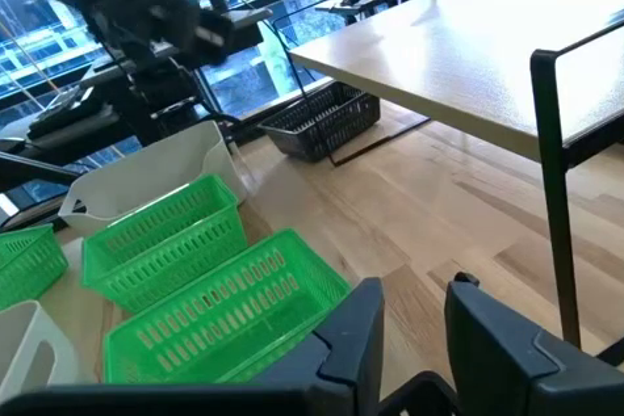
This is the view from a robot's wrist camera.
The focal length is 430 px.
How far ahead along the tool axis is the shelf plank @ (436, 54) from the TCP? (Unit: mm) Around 217 millimeters forward.
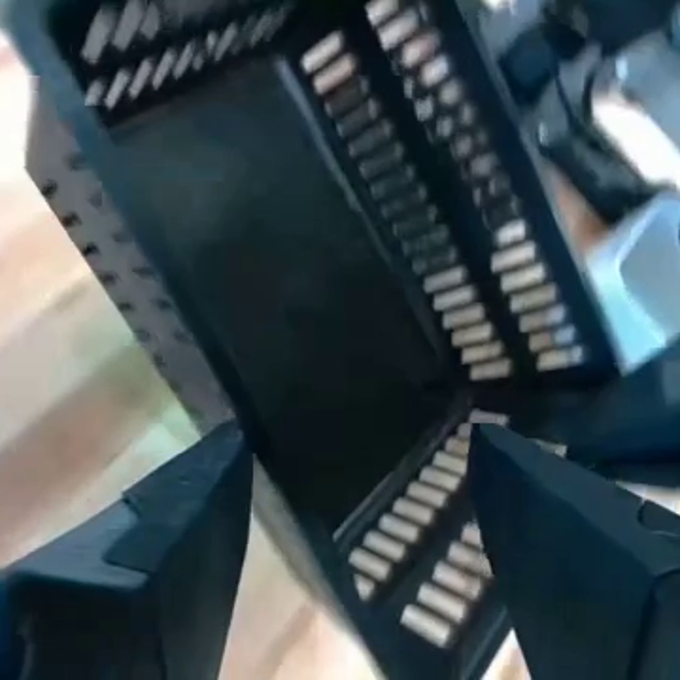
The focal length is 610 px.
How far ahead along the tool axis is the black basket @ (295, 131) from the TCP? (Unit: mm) Around 116 millimeters forward.
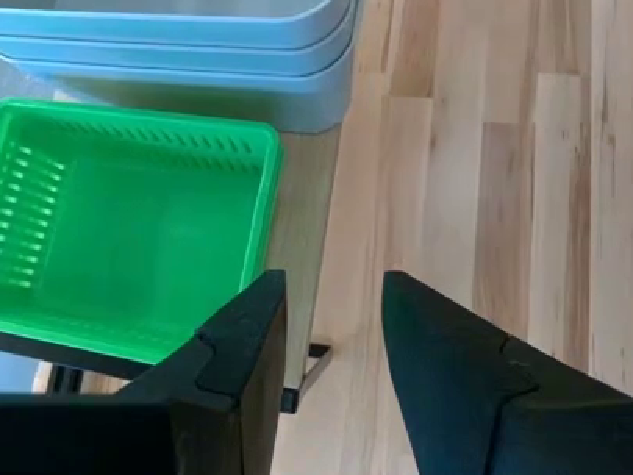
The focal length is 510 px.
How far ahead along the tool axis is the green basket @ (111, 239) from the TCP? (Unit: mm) Around 181 millimeters forward.
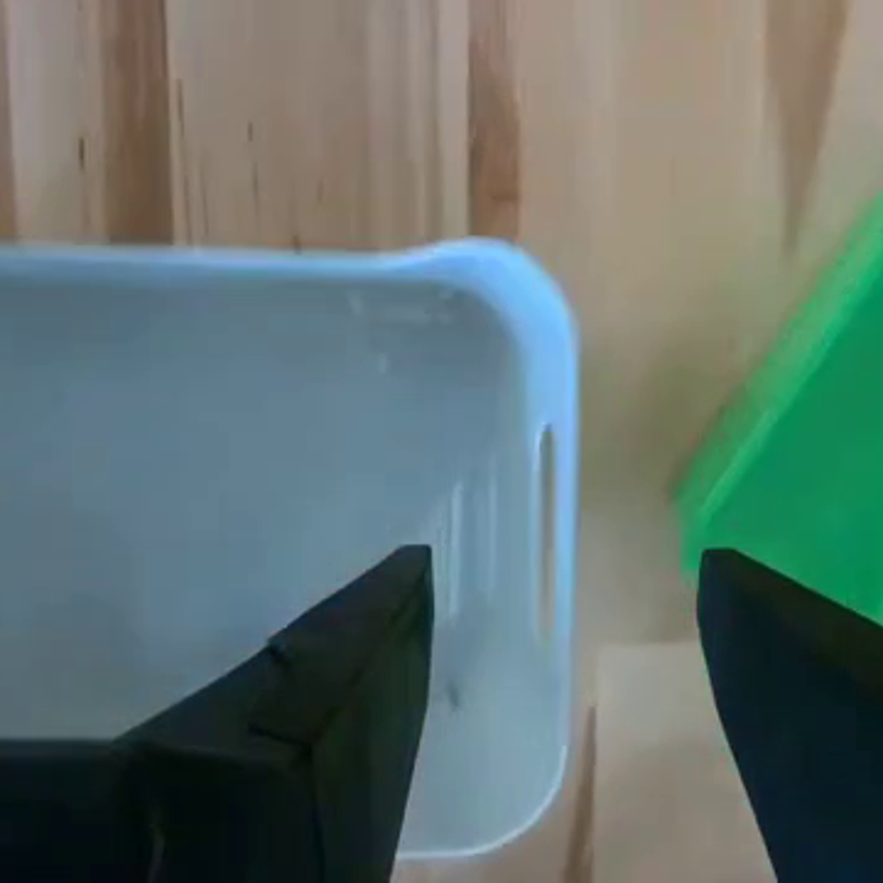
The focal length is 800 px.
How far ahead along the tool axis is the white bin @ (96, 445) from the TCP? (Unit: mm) Around 130 millimeters forward.
